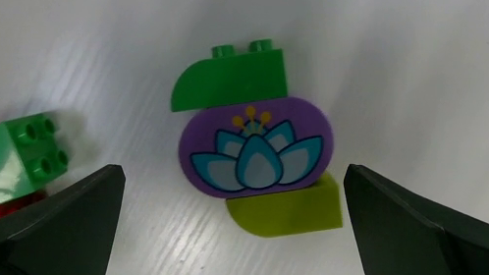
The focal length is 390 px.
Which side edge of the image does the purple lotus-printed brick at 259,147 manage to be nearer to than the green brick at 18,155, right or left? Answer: Right.
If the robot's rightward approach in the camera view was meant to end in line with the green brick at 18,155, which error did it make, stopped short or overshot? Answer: Overshot.
